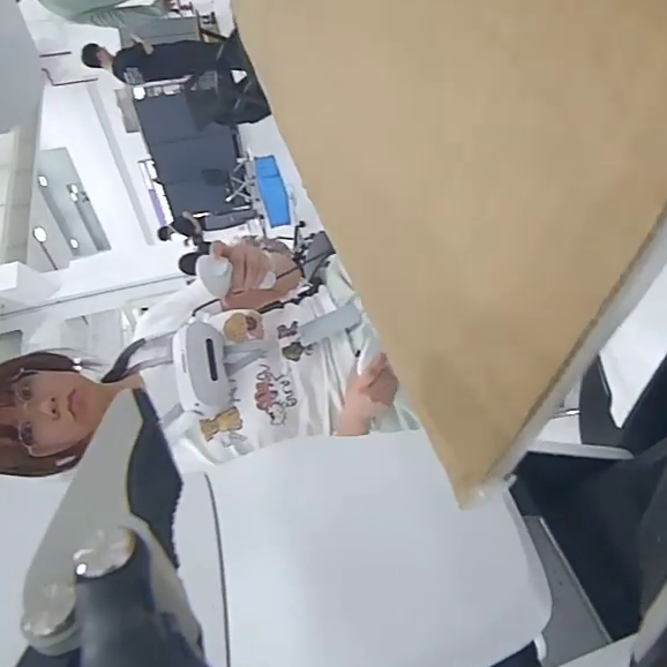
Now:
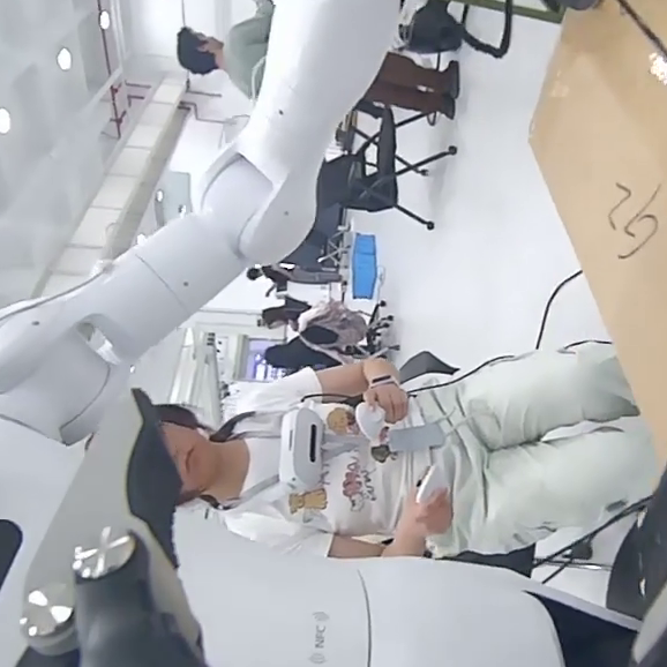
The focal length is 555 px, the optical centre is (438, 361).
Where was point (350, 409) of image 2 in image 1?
[252, 314]
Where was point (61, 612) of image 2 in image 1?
on the gripper
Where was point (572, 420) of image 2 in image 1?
hidden
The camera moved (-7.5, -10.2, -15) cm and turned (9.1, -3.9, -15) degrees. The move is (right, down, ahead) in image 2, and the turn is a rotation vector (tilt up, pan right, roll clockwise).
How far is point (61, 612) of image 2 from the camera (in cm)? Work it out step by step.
In image 1: it moves with the camera, so can't triangulate
Estimated depth ≈ 7.5 cm
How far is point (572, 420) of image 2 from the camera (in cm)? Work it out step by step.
In image 1: hidden, so can't triangulate
Estimated depth ≈ 98.2 cm
